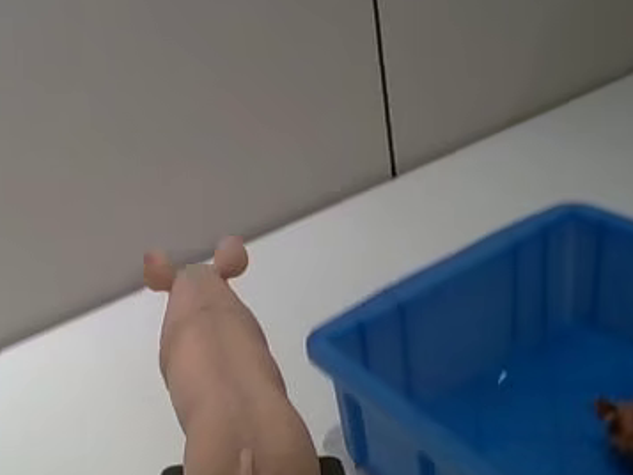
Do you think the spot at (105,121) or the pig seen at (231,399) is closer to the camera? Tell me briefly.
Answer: The pig seen at (231,399) is closer to the camera.
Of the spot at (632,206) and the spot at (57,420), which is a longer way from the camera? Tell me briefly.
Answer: My answer is the spot at (632,206).
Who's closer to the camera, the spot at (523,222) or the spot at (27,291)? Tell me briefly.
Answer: The spot at (523,222), I think.
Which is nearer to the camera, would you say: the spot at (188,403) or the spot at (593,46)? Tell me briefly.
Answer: It looks like the spot at (188,403) is nearer.
